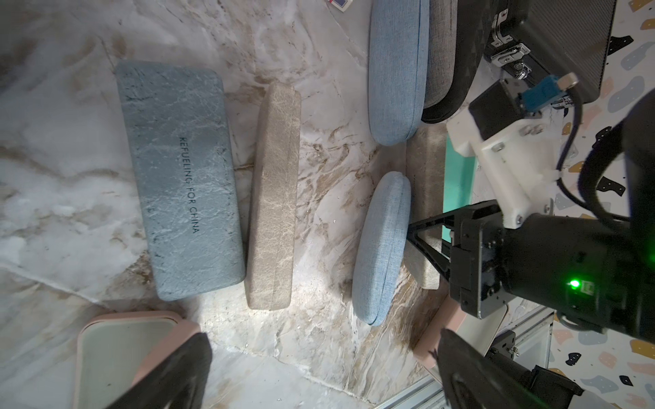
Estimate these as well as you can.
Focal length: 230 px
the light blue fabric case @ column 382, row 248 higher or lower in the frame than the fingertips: higher
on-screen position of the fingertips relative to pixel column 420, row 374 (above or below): above
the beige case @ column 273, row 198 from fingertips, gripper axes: left 37 millimeters, then up 20 millimeters, then forward 91 millimeters
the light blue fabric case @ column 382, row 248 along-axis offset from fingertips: 126 millimeters
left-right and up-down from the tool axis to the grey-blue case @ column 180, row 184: left 105 millimeters, then up 29 millimeters
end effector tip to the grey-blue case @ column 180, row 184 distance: 146 millimeters
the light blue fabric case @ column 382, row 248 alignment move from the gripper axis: right 59 millimeters, then down 46 millimeters
